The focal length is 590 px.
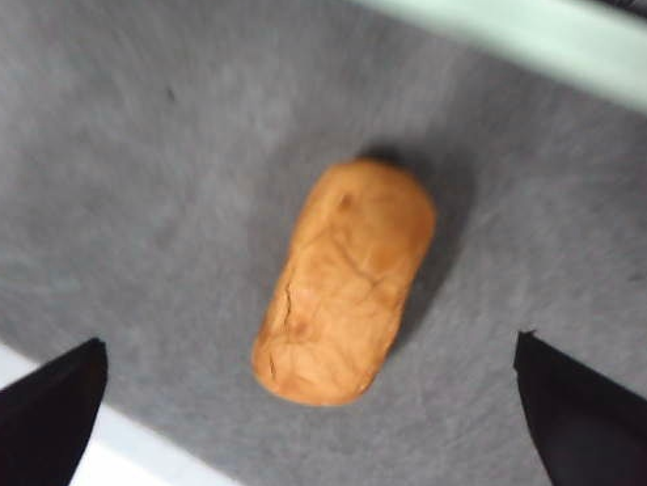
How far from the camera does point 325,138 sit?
9.56 inches

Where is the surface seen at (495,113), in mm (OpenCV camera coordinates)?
(67, -50, 229)

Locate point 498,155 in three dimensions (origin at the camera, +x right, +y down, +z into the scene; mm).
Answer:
(68, -34, 230)

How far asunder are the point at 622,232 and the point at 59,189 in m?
0.24

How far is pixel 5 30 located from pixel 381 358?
0.23 meters

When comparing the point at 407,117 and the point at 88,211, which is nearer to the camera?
the point at 407,117

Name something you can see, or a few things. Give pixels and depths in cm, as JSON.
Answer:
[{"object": "potato", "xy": [346, 280], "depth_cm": 19.7}]

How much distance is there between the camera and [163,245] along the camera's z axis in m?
0.26

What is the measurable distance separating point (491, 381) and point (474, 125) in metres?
0.10

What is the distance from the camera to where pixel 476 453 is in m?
0.24

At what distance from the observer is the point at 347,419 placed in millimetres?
252

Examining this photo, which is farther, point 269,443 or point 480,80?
point 269,443

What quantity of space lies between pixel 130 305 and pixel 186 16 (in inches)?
5.16

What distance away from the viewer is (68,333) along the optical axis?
0.906 feet

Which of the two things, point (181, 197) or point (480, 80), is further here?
point (181, 197)

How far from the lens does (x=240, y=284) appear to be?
0.26 metres

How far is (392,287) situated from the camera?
0.20m

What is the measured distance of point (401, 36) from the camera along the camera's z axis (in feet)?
0.77
